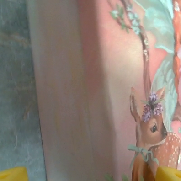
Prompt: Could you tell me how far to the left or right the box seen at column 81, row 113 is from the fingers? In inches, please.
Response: 0.2 left

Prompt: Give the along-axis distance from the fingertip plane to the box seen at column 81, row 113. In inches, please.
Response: 0.3

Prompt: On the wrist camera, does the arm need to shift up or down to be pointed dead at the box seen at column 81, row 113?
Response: up

